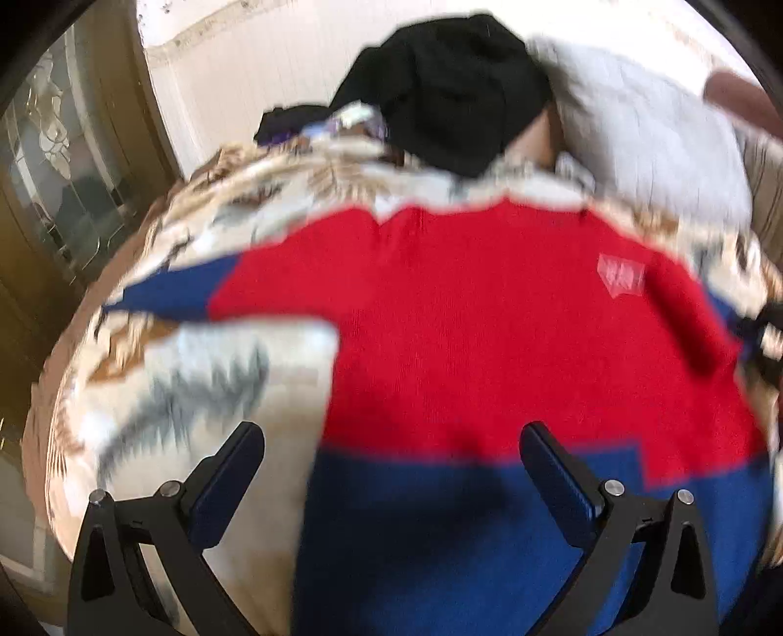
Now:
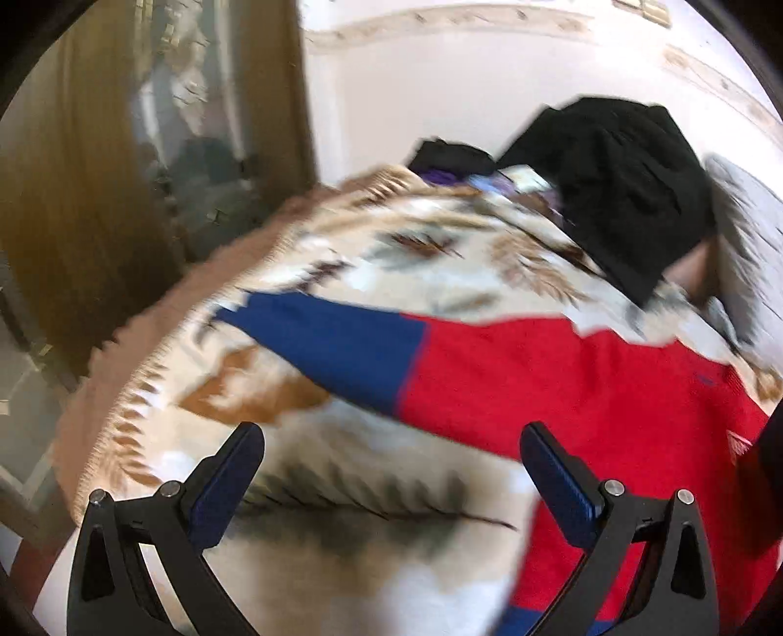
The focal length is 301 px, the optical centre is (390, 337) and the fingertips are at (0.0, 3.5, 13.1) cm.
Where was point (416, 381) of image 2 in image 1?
[231, 293]
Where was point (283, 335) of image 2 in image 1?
[148, 302]
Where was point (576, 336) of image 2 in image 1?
[373, 219]
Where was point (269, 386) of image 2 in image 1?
[137, 340]
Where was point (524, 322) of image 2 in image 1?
[319, 222]
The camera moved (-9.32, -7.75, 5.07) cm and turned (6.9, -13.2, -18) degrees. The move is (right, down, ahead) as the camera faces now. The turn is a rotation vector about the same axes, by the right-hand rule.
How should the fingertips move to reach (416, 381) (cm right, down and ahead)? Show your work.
Same point in image 1: (231, 293)
Lens distortion: too large to triangulate
Depth ≈ 21.9 cm
Right of the camera = (x - centre x) · depth / focal length = (416 - 390) · 21.9 / 301 = 1.9 cm
Down from the camera = (y - centre y) · depth / focal length = (381 - 337) · 21.9 / 301 = 3.2 cm
From the fingertips = (right, down, depth) - fingertips = (1.9, 3.2, 21.9) - (0.0, 3.5, 13.1) = (1.9, -0.3, 8.8) cm
Would closing now pinch that exact spot? no
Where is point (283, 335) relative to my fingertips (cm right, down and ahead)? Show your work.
Same point in image 1: (148, 302)
Lens distortion: too large to triangulate
Depth ≈ 26.5 cm
Right of the camera ≈ -9.8 cm
Down from the camera ≈ -0.2 cm
From the fingertips = (right, down, depth) - fingertips = (-9.8, -0.2, 26.5) - (0.0, 3.5, 13.1) = (-9.8, -3.7, 13.4) cm
Would closing now pinch that exact spot? no
